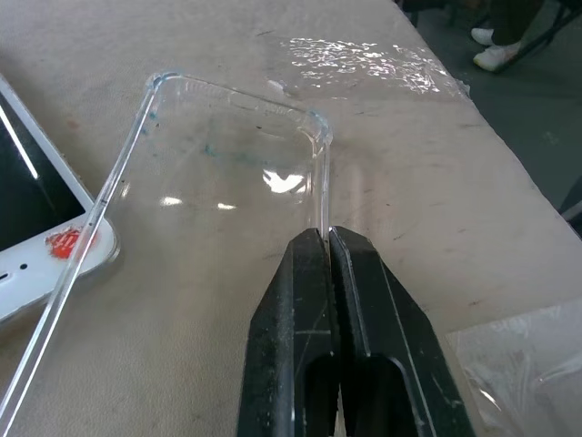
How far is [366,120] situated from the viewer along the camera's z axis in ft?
0.497

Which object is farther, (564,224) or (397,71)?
(397,71)

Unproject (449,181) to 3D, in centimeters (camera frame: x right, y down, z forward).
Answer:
(6.2, -1.5, 13.9)

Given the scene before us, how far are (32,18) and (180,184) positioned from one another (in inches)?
4.37

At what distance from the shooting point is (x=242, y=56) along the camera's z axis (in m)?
0.161

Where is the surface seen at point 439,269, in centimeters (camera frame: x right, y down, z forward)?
(4.7, 1.6, 11.3)

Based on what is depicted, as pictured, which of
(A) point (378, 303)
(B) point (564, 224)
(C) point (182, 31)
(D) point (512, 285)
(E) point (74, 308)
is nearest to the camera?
(A) point (378, 303)

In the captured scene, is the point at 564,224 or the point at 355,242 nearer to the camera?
the point at 355,242

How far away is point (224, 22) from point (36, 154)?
0.112m

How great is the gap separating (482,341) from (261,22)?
6.75 inches

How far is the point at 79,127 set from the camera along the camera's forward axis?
121 mm

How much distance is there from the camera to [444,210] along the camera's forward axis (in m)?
0.129

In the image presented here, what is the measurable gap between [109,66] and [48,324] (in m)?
0.104

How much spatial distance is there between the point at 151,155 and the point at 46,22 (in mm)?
91

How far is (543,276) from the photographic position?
0.392ft

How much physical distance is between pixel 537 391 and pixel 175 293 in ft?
0.331

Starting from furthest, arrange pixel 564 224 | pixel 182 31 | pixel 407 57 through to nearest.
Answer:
pixel 407 57, pixel 182 31, pixel 564 224

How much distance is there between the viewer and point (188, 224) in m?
0.107

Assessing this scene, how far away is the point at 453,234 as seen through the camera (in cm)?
12.3

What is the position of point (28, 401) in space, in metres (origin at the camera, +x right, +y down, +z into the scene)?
(-0.054, 0.038, 0.074)

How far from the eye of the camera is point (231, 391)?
8.4 cm

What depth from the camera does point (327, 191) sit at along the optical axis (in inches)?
4.98

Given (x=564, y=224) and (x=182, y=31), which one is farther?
(x=182, y=31)
